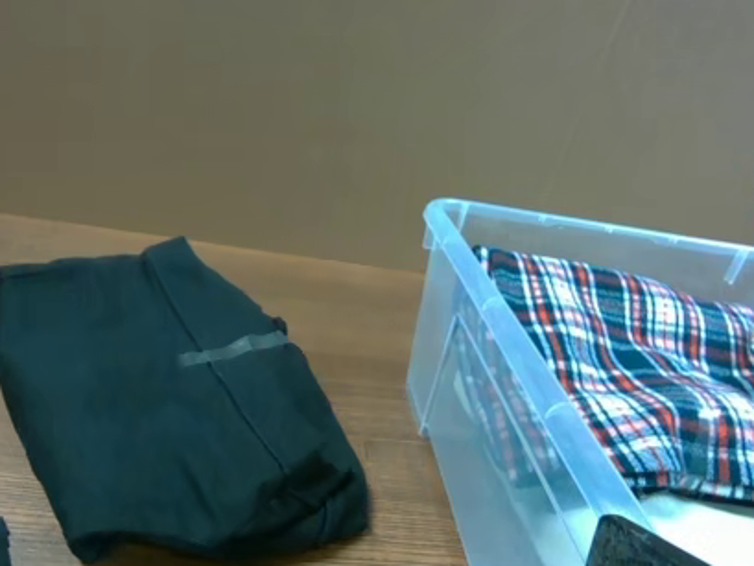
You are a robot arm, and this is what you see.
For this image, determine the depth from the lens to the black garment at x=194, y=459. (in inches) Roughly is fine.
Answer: 12 inches
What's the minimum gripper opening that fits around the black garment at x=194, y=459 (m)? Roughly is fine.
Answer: 0.16 meters
